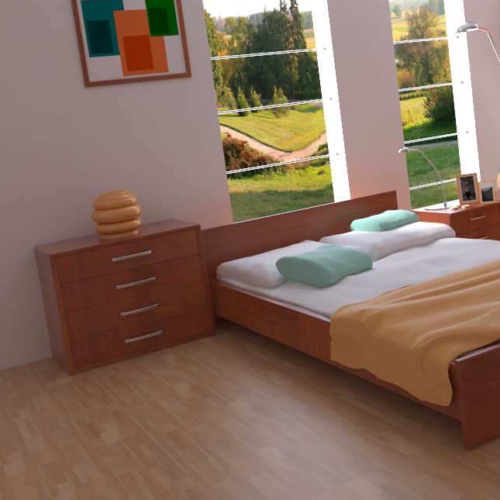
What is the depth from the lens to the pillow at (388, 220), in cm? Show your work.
Opposite edges: (351, 230), (414, 212)
Actual size across the line of sight ≈ 39.5 cm
Apparent size = √((414 - 351)² + (230 - 212)²) = 66 px
Focal length ≈ 690 px
Distance = focal length · actual size / apparent size = 690 · 39.5 / 66 = 413.0 cm
